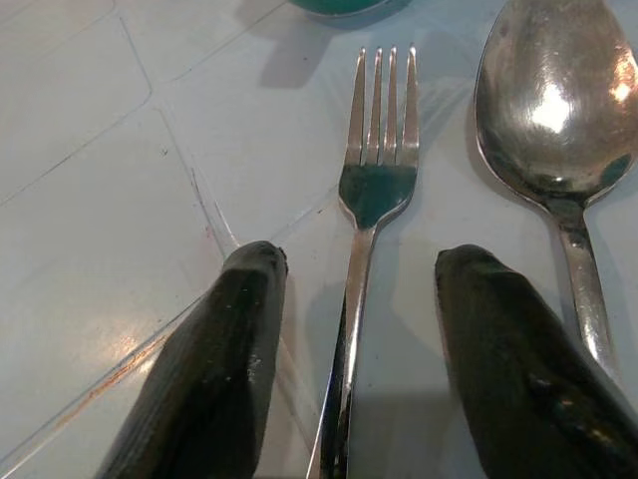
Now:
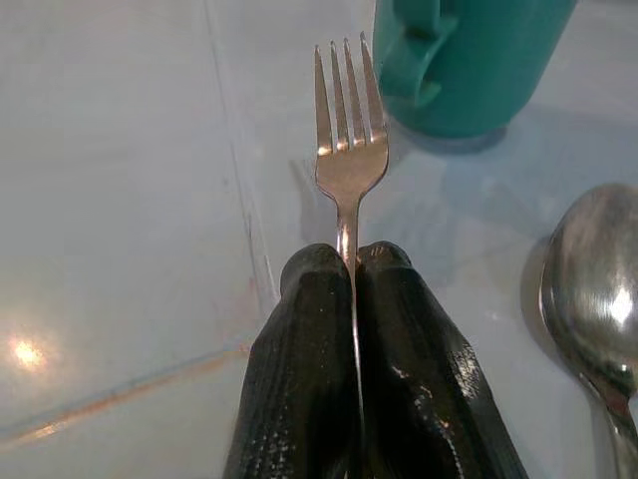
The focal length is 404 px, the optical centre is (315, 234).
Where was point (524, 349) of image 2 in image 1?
[474, 197]
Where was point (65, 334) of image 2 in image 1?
[71, 332]
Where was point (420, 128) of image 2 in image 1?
[334, 8]
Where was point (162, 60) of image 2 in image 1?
[78, 48]
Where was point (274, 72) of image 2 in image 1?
[183, 12]
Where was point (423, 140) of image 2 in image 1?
[341, 20]
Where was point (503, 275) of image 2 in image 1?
[444, 130]
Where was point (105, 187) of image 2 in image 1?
[64, 194]
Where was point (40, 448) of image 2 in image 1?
[81, 423]
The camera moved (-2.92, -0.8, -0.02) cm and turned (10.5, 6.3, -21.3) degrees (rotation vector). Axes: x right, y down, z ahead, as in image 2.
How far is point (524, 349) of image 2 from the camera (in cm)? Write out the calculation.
In image 1: (474, 197)
Lens distortion: small
With the camera's turn undone = (474, 197) rotated by (-10.5, -6.3, 21.3) degrees = (416, 321)
Disparity in x = 416 − 524 = -108 px
Pixels from centre = 416 − 315 = 101 px
Depth = (focal length × move right − pixels from centre × move ahead) / disparity = (404 × (-2.92) − 101 × (-0.02)) / (-108) = (-1179.68 − (-2.02)) / (-108) = -1177.66 / (-108) = 10.9 cm
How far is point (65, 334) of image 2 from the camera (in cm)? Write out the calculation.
In image 1: (71, 332)
Lens distortion: small
With the camera's turn undone = (71, 332) rotated by (-10.5, -6.3, 21.3) degrees = (-43, 305)
Disparity in x = -43 − 65 = -108 px
Pixels from centre = -43 − 315 = -358 px
Depth = (focal length × move right − pixels from centre × move ahead) / disparity = (404 × (-2.92) − (-358) × (-0.02)) / (-108) = (-1179.68 − 7.16) / (-108) = -1186.84 / (-108) = 11.0 cm
